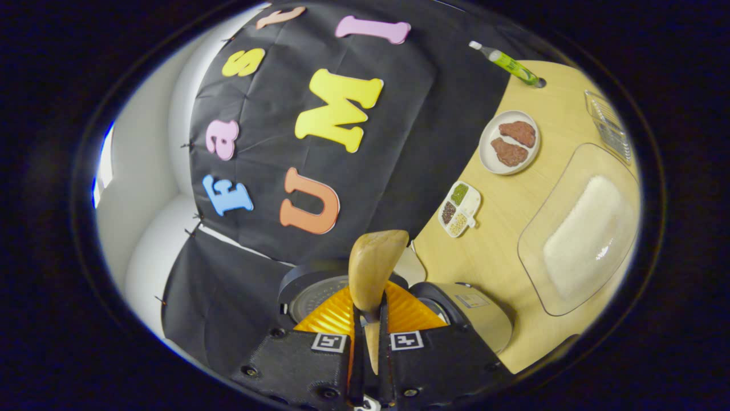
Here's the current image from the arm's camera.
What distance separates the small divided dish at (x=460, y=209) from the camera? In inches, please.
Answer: The depth is 20.8 inches.
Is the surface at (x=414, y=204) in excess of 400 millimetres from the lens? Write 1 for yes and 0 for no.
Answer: 1
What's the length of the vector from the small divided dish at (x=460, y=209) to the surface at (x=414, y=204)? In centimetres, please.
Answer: Roughly 26.7 centimetres in a straight line.
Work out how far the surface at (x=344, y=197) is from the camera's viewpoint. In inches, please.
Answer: Close to 30.8 inches.
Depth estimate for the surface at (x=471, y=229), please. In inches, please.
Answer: Roughly 18.3 inches.
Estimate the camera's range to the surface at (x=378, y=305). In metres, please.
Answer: The surface at (x=378, y=305) sits about 0.101 metres away.
